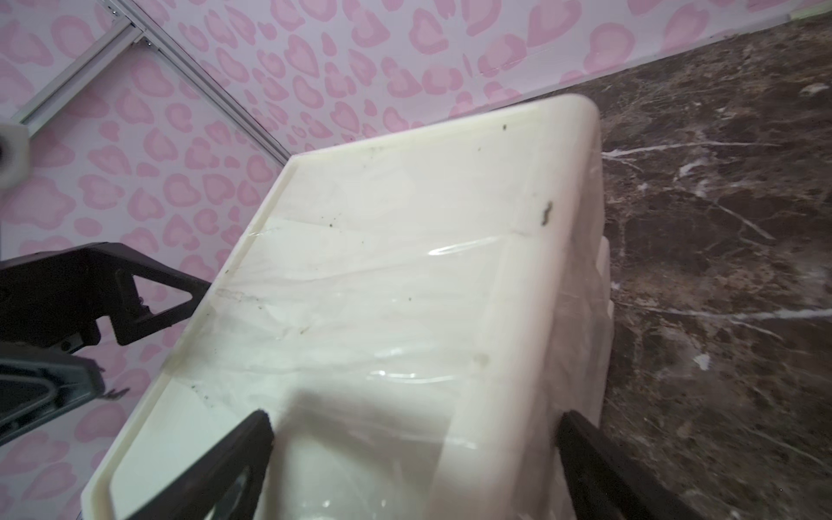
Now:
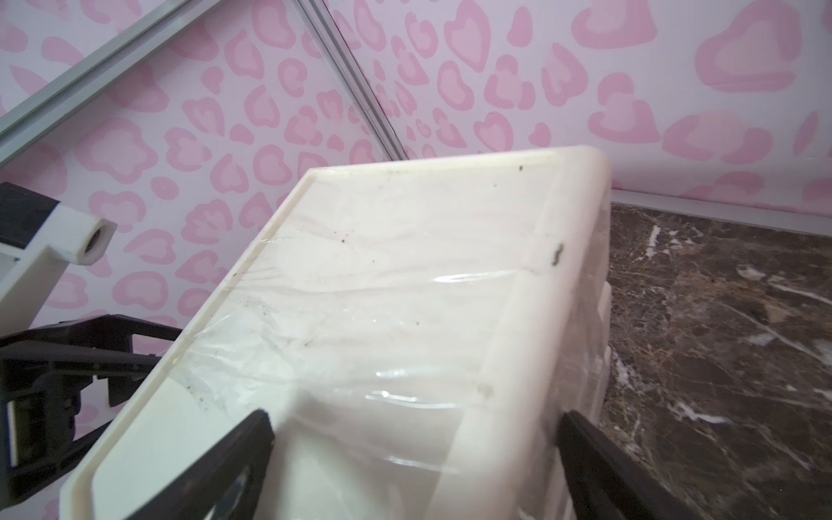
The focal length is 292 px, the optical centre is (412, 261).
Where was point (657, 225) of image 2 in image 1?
hidden
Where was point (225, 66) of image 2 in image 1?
[118, 118]
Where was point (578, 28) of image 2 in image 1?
[355, 38]
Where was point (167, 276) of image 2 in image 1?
hidden
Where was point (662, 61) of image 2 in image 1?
[399, 46]
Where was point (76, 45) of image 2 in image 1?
out of view
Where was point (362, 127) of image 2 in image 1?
[251, 145]
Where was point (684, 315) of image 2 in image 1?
hidden
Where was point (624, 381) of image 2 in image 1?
hidden
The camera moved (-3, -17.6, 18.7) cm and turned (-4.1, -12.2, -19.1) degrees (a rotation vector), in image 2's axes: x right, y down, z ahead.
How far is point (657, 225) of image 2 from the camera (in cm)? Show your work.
Same point in image 1: hidden, so can't triangulate
Estimated depth ≈ 30.3 cm
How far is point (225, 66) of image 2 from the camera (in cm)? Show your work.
Same point in image 1: (118, 118)
Lens distortion: small, but non-square pixels can throw off triangulation
Estimated depth ≈ 48.0 cm
